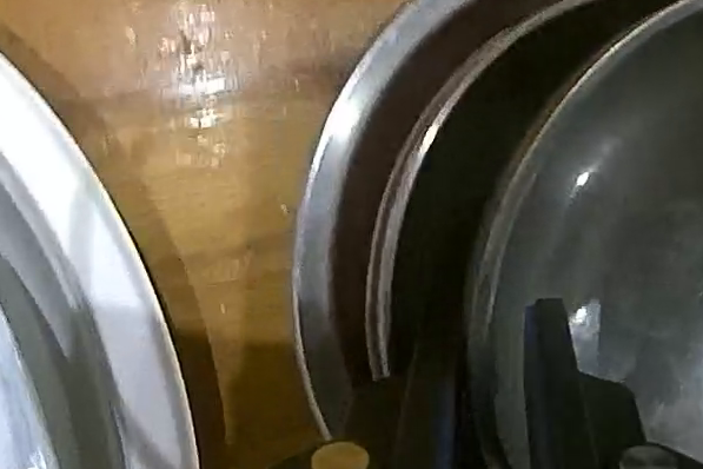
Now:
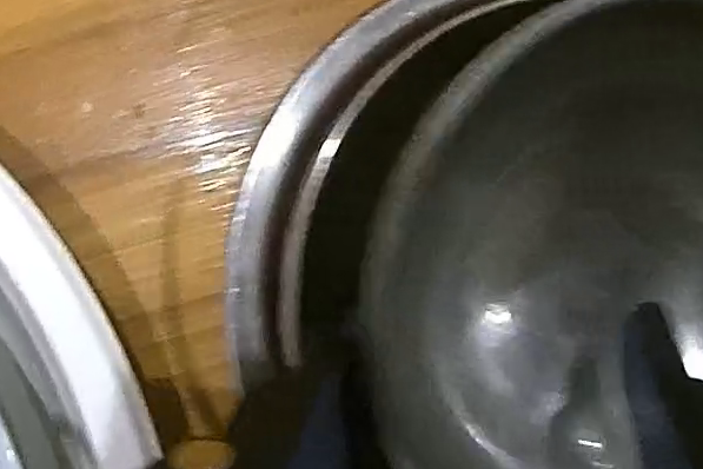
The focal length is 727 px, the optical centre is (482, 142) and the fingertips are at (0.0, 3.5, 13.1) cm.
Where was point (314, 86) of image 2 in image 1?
[399, 41]
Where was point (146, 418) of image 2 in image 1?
[176, 370]
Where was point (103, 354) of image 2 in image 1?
[135, 298]
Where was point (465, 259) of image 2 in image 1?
[564, 244]
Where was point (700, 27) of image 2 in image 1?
out of view
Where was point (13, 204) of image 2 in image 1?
[46, 132]
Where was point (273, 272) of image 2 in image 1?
[357, 237]
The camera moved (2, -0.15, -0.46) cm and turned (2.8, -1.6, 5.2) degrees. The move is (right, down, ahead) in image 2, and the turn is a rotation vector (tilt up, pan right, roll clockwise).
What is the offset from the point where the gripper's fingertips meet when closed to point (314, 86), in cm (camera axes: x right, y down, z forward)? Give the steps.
Same point in image 1: (399, 41)
Lens distortion: small
With the camera's turn undone = (399, 41) rotated by (-2.8, 1.6, -5.2) degrees = (413, 84)
Shift in x = 413 - 314 = 99 px
Pixels from centre = 413 - 482 = -69 px
Depth = (focal length · move right - pixels from centre · move ahead) / shift = (727 · 2 - (-69) · (-0.46)) / 99 = (1454 - 31.74) / 99 = 1422.26 / 99 = 14.4 cm
Right of the camera = (x - centre x) · depth / focal length = (314 - 482) · 14.4 / 727 = -3.3 cm
Down from the camera = (y - centre y) · depth / focal length = (86 - 142) · 14.4 / 727 = -1.1 cm
From the fingertips = (right, down, depth) - fingertips = (-3.3, -1.1, 14.4) - (0.0, 3.5, 13.1) = (-3.3, -4.6, 1.3) cm
If I closed now, would that point be between the fingertips? no
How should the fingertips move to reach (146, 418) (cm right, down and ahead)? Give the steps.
Same point in image 1: (176, 370)
Lens distortion: too large to triangulate
Depth ≈ 14.7 cm
Right of the camera ≈ -7.8 cm
Down from the camera ≈ 6.4 cm
From the fingertips = (right, down, depth) - fingertips = (-7.8, 6.4, 14.7) - (0.0, 3.5, 13.1) = (-7.8, 2.9, 1.6) cm
If I closed now, would that point be between the fingertips? no
